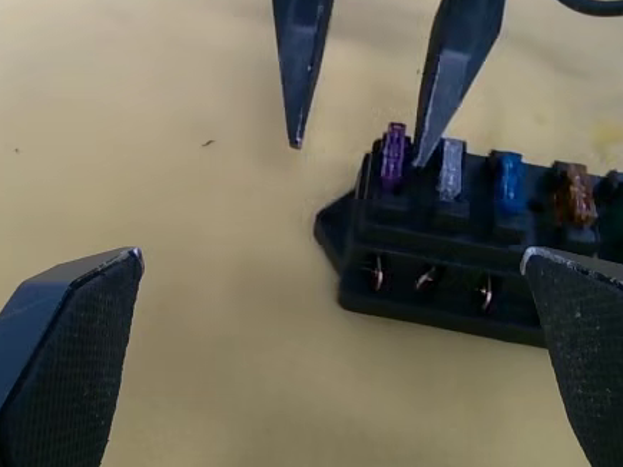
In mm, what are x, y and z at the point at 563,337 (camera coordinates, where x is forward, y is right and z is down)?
(92, 40, 17)

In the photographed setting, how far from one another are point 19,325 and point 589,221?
14.0 cm

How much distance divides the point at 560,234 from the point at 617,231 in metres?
0.018

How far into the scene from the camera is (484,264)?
152 millimetres

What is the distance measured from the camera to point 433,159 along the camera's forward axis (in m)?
0.158

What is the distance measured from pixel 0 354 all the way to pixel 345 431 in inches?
3.70

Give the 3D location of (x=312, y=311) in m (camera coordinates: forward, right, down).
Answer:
(0.160, 0.000, 0.022)

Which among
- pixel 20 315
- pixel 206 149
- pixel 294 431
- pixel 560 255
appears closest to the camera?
pixel 20 315

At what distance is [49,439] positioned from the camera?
6.5 centimetres

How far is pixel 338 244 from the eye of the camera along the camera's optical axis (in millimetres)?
165

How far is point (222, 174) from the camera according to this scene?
0.606 ft

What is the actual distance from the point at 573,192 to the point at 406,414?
0.074 meters

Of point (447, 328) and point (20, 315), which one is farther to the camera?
point (447, 328)

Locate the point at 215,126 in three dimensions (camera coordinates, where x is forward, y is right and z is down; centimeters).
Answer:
(19.5, -3.4, -3.7)

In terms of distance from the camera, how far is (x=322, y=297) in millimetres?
163

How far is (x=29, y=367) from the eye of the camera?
6.1 centimetres

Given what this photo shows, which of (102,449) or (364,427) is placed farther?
(364,427)

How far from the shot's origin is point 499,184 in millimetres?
155

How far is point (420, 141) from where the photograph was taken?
0.505 feet

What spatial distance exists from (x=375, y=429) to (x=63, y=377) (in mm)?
91

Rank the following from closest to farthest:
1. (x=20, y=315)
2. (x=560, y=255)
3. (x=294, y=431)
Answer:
1. (x=20, y=315)
2. (x=560, y=255)
3. (x=294, y=431)

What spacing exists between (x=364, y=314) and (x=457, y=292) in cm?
2.6
